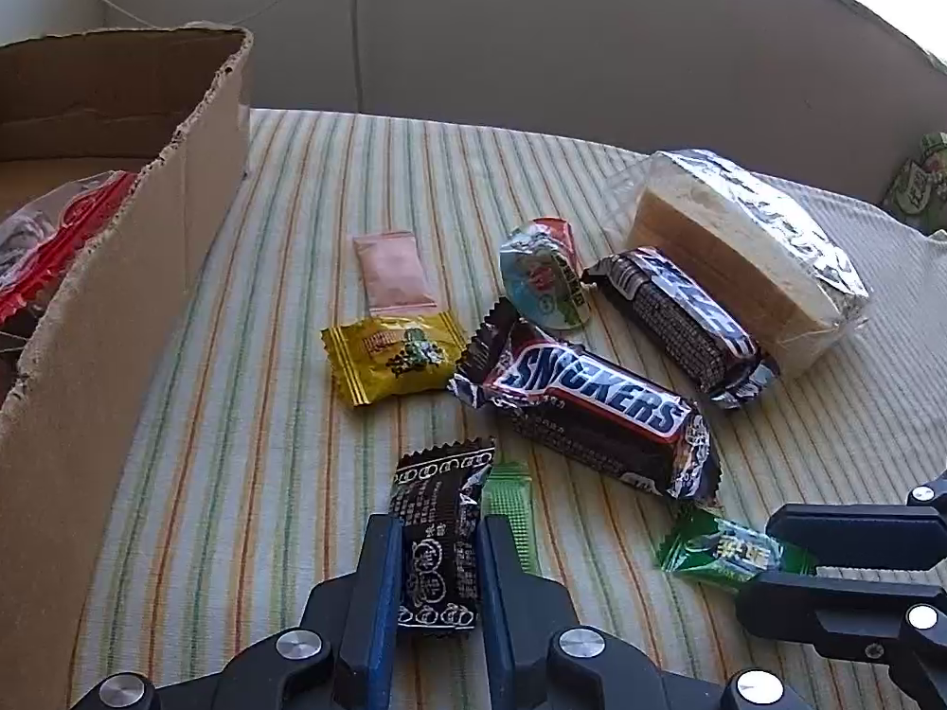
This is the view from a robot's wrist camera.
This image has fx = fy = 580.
[request] Fingers open to 1 cm. Is the yellow packet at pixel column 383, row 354 too wide for them?
(A) Yes (B) No
[reply] A
[request] which direction does the yellow packet need to be dragged to reach the cardboard box at pixel column 156, row 115, right or left?
(A) left (B) right
[reply] A
[request] In the wrist camera image, does the pink sachet need to be moved right or left to be at the cardboard box at pixel column 156, row 115?
(A) right (B) left
[reply] B
[request] When the yellow packet is moved to the cardboard box at pixel column 156, row 115, is the motion up or down in the image?
(A) up (B) down
[reply] A
[request] With respect to the picture, does the pink sachet head down or up to reach the cardboard box at pixel column 156, row 115?
(A) down (B) up
[reply] B
